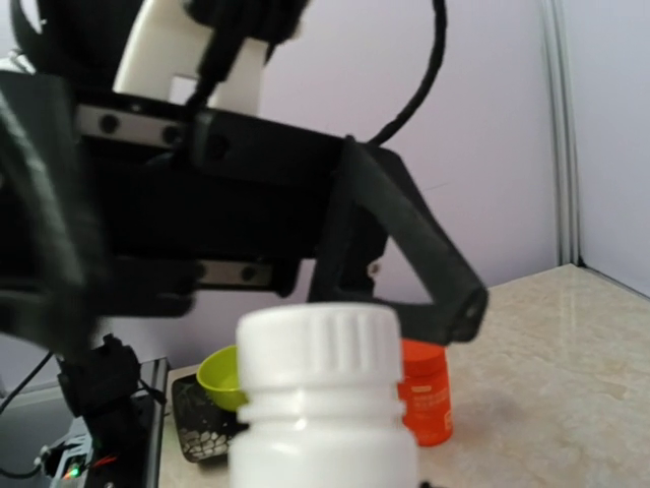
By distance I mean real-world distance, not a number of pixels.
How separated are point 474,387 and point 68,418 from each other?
548mm

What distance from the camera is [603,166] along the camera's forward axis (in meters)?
0.791

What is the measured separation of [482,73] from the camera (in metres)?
0.805

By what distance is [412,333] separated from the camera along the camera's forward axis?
142 mm

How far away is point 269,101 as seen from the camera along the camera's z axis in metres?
0.736

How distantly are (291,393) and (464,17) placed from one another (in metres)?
0.828

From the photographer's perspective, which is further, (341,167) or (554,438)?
(554,438)

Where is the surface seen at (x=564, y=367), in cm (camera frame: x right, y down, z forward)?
(29.9, 15.1, 59.0)

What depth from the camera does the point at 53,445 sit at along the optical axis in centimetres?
60.3

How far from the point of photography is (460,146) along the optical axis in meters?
0.829

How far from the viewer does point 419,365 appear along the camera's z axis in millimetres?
481

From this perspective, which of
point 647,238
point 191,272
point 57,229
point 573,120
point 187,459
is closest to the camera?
point 57,229

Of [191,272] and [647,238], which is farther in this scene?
[647,238]

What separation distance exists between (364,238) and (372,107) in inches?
25.14

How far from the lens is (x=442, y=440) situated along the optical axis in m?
0.509

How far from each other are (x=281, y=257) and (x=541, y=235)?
0.840 meters

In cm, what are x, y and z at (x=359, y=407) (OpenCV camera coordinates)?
(0.6, 2.5, 7.6)

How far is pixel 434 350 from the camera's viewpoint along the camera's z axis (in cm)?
49.1

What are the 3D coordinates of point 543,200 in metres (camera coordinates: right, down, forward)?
(0.407, -0.079, 0.897)

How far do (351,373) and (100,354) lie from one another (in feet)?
1.693

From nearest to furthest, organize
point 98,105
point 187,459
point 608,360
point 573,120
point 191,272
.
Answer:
point 98,105 → point 191,272 → point 187,459 → point 608,360 → point 573,120

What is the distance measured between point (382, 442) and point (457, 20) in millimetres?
823

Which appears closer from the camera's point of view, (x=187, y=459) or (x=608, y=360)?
(x=187, y=459)
